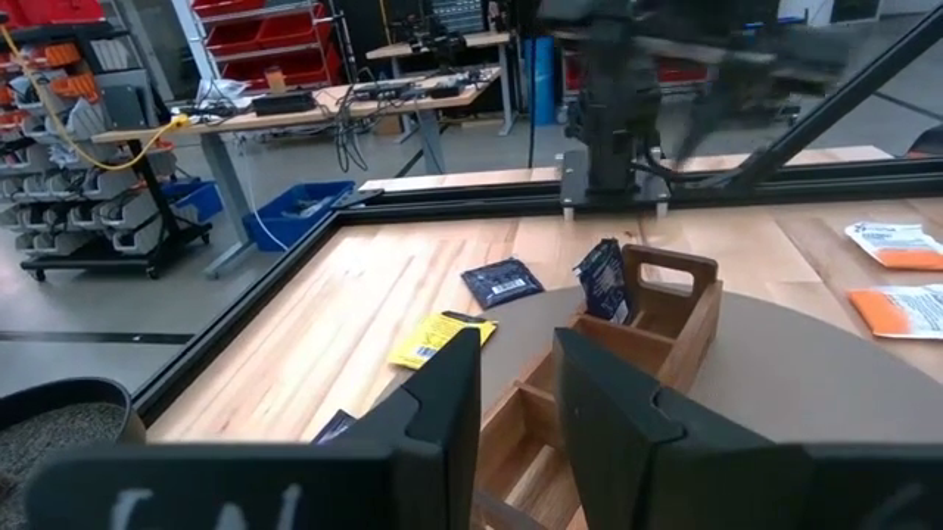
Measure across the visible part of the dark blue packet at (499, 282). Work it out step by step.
Actual size: about 6.2 cm
Opposite edges: (472, 291), (531, 273)
Size in pixels = sqrt((531 - 472)^2 + (291 - 273)^2) = 62 px
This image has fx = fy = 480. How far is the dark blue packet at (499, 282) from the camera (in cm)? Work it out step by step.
Depth = focal length * actual size / size in pixels = 480 * 6.2 / 62 = 48.0 cm
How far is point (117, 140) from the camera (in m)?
2.15
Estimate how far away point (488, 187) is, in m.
0.66
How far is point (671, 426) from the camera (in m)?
0.06
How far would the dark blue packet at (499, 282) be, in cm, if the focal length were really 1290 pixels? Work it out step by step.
Depth = focal length * actual size / size in pixels = 1290 * 6.2 / 62 = 129.0 cm
